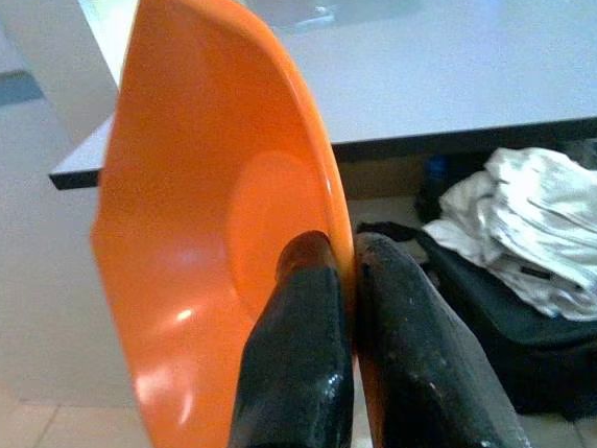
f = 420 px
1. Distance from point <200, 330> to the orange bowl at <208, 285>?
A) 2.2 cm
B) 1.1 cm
A
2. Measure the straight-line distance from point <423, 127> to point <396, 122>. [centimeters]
2.1 cm.
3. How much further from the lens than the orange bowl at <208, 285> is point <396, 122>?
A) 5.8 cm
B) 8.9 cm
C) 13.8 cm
B
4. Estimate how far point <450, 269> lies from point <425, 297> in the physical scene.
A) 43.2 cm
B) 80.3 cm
B
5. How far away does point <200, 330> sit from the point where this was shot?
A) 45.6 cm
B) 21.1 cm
B
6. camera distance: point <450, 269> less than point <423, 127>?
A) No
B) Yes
A
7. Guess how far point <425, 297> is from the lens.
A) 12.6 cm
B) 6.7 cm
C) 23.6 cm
B
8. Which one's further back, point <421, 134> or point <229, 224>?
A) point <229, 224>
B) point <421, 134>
B
